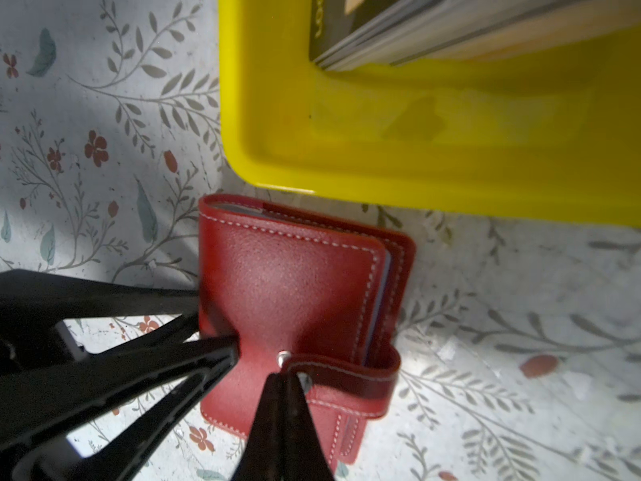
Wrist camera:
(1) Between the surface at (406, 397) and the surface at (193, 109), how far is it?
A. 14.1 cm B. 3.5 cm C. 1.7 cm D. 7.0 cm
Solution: A
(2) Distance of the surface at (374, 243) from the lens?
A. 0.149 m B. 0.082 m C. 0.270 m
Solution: B
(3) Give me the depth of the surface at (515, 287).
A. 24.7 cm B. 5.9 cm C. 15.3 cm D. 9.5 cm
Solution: D
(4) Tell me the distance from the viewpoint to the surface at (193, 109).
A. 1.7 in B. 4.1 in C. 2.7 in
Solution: B
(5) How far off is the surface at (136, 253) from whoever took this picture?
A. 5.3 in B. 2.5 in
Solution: A
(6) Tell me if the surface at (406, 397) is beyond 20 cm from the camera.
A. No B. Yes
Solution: A
